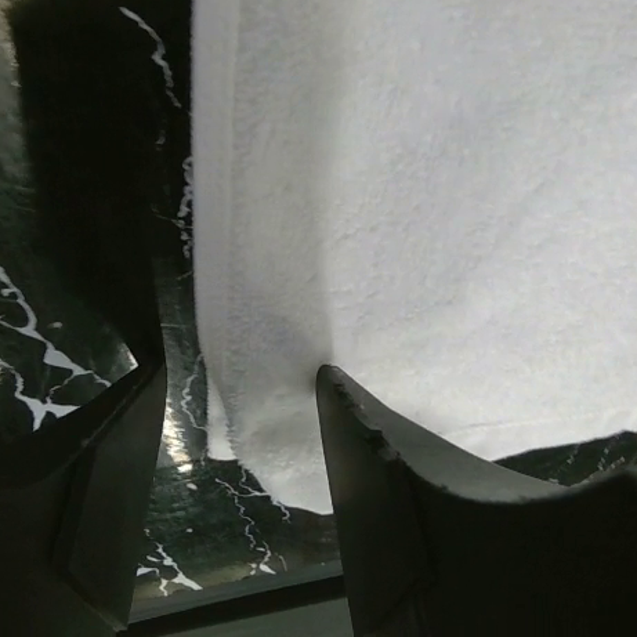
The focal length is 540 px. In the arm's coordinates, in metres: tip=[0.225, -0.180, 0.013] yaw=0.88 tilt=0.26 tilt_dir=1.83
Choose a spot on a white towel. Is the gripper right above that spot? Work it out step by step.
White towel: at (464, 181)
Going straight down, the gripper lands at: (238, 380)
Gap right in the picture ≈ 0.051 m
Gap up in the picture ≈ 0.056 m
Picture right, in the arm's axes = (cos(yaw), sin(yaw)) = (cos(0.88), sin(0.88)) = (0.637, 0.771)
Picture up, in the arm's axes = (-sin(yaw), cos(yaw)) = (-0.771, 0.637)
Move = gap right · picture right + gap up · picture up = 0.051 · (0.637, 0.771) + 0.056 · (-0.771, 0.637) = (-0.011, 0.075) m
New position = tip + move = (0.225, -0.180) + (-0.011, 0.075) = (0.214, -0.105) m
Distance to move = √((-0.011)² + 0.075²) = 0.076 m
Lined up (within 0.02 m)? 0.076 ≥ 0.02, so no
